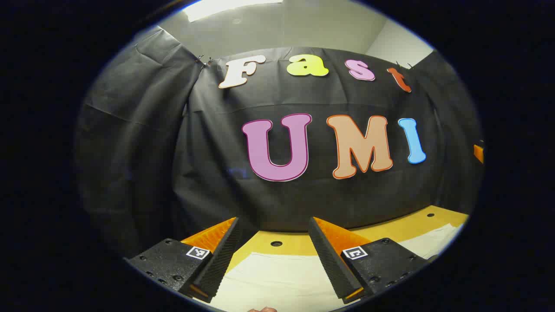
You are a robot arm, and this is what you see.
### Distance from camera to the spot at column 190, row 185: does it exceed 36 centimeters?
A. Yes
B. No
A

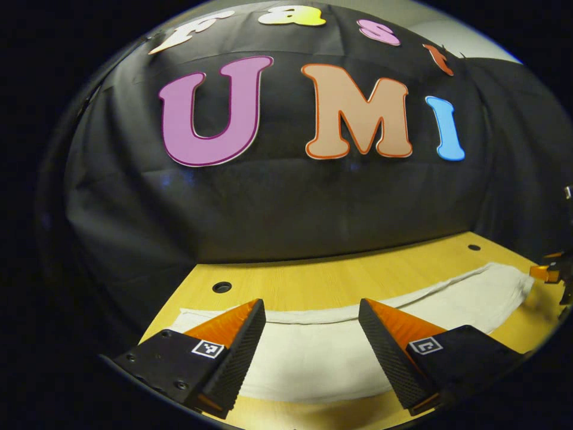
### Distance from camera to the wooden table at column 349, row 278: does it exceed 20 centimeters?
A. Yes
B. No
A

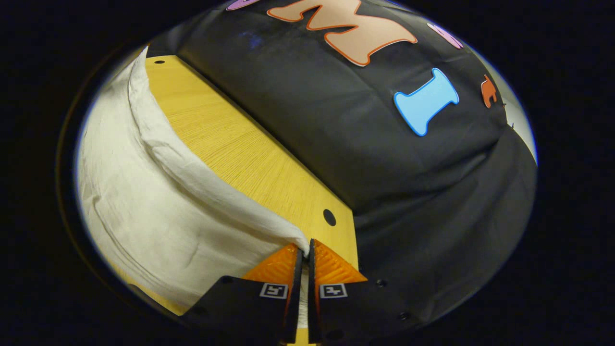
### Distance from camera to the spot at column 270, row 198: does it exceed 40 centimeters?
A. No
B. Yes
A

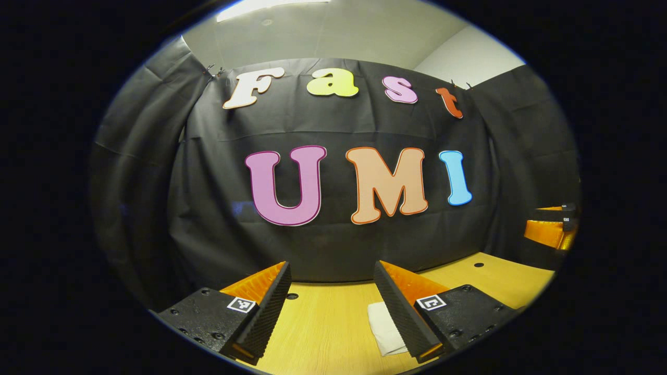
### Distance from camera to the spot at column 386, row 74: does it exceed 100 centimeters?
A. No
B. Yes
A

